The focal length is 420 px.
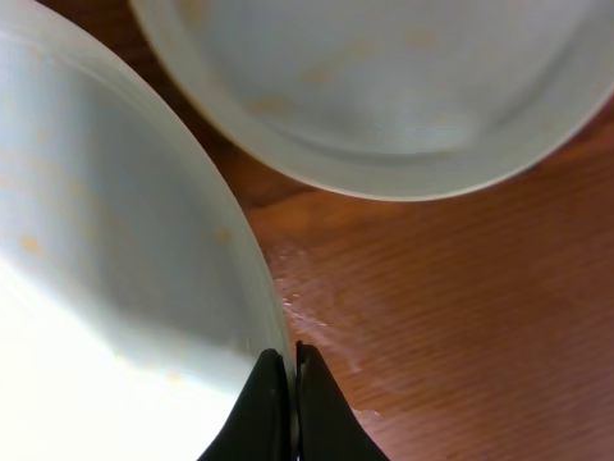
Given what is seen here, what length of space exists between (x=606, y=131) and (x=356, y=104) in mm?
118

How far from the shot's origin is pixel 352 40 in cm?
15.4

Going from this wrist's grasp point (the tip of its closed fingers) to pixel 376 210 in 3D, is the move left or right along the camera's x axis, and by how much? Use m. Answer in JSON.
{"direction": "right", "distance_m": 0.035}

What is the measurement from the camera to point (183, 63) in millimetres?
137

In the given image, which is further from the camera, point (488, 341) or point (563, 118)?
point (488, 341)

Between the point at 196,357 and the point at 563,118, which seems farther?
the point at 563,118

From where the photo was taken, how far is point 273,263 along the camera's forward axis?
166 mm

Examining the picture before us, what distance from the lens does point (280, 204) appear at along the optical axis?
0.163 metres

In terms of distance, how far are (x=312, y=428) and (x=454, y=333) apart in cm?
14.4

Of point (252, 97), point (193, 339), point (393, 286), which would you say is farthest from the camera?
point (393, 286)

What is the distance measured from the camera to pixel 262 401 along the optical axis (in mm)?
69

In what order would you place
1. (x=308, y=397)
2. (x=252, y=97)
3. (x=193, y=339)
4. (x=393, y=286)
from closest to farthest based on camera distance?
(x=308, y=397) < (x=193, y=339) < (x=252, y=97) < (x=393, y=286)

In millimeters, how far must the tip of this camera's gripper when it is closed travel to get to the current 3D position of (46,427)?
65

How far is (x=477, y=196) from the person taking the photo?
181 mm

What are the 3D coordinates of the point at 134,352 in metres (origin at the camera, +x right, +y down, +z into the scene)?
(-0.042, 0.030, 0.099)

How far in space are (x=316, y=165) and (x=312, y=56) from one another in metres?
0.040

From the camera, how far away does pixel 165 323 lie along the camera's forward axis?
0.097 metres

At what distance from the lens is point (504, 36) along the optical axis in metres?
0.166

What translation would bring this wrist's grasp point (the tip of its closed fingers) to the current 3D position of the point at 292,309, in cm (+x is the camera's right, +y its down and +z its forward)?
(0.0, -0.2, 7.6)

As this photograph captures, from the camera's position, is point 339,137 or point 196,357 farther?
point 339,137

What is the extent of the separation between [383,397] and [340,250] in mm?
70

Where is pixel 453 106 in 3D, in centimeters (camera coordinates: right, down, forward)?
(5.7, -4.8, 16.6)

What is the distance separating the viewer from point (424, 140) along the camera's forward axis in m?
0.164

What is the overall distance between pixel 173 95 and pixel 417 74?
0.093 m

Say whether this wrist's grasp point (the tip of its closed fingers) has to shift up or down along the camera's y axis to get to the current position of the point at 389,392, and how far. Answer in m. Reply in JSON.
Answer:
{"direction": "down", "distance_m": 0.037}

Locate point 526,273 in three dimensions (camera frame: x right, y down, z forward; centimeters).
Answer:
(9.8, 1.9, 19.2)
